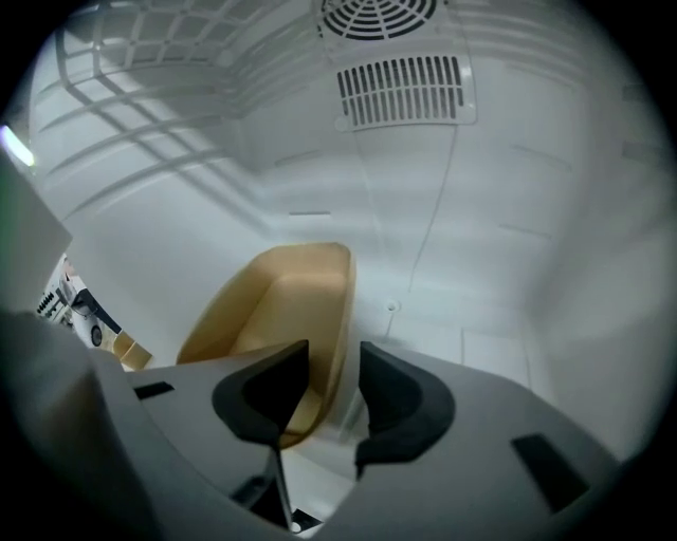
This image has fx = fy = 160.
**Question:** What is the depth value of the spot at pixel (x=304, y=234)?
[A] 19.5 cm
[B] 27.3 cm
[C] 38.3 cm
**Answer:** A

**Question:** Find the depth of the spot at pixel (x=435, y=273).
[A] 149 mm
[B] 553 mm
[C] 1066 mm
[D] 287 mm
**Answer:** A

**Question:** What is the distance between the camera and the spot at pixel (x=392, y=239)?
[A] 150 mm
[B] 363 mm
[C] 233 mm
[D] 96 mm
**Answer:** A

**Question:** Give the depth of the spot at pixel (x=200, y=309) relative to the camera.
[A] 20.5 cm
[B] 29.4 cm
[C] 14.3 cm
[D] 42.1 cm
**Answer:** C

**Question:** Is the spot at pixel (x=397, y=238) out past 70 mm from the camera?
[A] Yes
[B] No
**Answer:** A

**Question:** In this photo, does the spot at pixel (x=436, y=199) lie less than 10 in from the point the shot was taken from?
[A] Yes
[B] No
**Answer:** A

